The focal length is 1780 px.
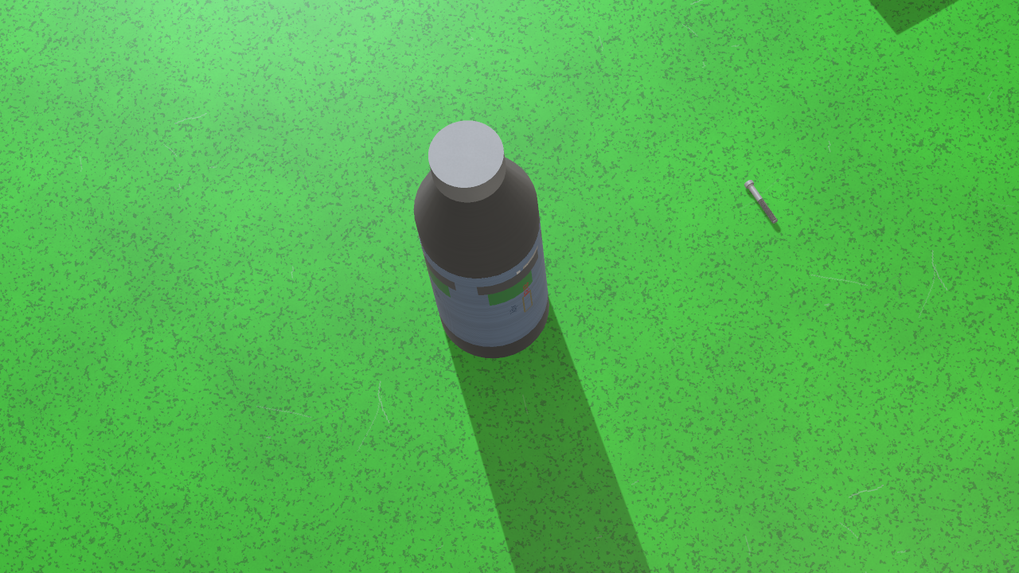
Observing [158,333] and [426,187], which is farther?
[158,333]

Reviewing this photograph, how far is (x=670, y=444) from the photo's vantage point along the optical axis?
2.657 feet

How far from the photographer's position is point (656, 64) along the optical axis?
89.0 cm

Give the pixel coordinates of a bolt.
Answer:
(760, 200)

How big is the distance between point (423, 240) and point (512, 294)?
5.3 cm

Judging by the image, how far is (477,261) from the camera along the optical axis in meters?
0.732

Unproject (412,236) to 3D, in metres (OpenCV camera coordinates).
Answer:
(-0.047, -0.024, 0.860)

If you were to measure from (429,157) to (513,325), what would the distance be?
0.126 metres

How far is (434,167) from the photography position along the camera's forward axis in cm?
69.9

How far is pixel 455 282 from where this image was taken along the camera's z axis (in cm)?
75.6

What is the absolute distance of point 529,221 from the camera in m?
0.735

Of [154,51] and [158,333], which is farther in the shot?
[154,51]

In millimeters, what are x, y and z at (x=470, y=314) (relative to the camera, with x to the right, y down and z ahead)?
(-17, 13, 786)

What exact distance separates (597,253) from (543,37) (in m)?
0.124

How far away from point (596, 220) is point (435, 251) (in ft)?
0.465

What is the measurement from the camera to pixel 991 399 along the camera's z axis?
2.653ft

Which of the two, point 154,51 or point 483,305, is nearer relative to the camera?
point 483,305

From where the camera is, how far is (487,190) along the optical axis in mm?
702
